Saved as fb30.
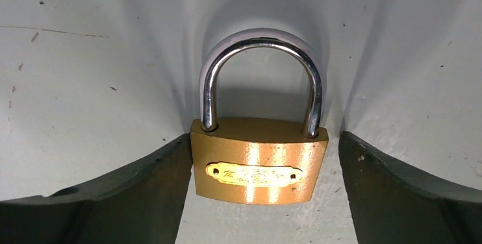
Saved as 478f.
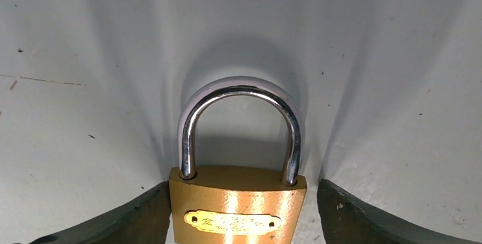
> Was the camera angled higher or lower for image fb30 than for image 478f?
Lower
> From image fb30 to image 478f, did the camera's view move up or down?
Up
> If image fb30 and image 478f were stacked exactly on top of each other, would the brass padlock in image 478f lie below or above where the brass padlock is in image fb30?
Below
